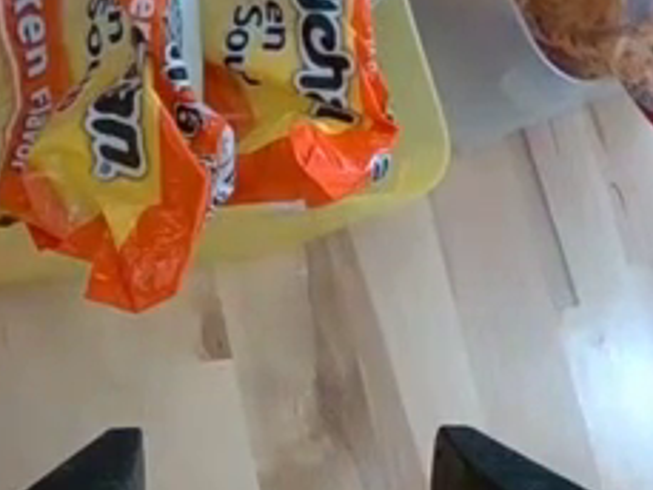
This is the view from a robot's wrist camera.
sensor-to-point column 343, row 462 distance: 11 inches
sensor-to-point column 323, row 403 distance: 11 inches
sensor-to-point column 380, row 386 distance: 12 inches
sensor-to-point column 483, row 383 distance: 13 inches
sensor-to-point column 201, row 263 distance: 11 inches
